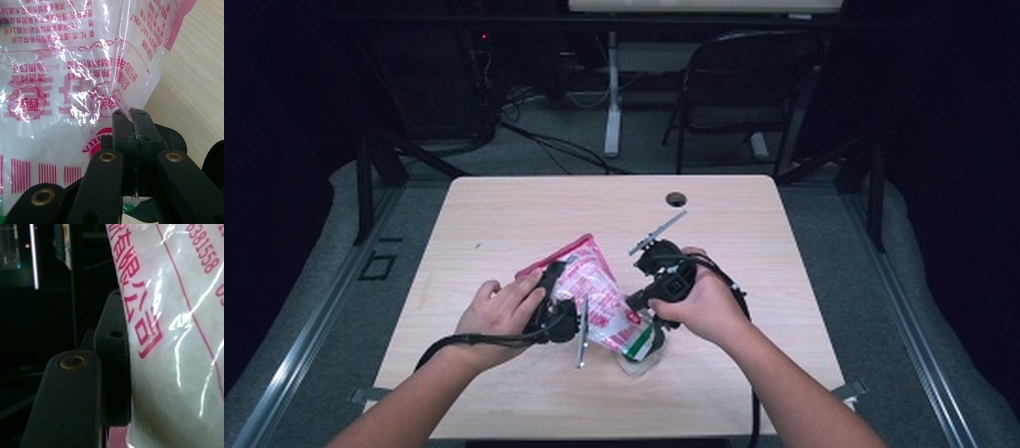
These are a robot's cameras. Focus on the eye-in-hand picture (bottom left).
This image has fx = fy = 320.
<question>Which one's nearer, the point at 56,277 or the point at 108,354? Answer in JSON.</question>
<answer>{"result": "point at 108,354"}</answer>
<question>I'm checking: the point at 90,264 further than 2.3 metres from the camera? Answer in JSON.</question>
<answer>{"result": false}</answer>
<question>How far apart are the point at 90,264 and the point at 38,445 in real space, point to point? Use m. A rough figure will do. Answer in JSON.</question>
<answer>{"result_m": 1.5}</answer>
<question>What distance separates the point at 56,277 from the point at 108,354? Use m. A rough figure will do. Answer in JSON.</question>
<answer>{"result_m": 1.7}</answer>
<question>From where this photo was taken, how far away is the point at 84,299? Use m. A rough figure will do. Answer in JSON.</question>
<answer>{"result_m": 1.3}</answer>
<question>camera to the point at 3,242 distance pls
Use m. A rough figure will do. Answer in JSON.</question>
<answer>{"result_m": 1.6}</answer>
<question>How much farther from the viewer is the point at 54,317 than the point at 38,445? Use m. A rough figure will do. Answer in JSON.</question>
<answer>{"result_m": 1.7}</answer>
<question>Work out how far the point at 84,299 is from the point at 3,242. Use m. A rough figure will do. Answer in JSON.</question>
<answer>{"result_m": 0.6}</answer>
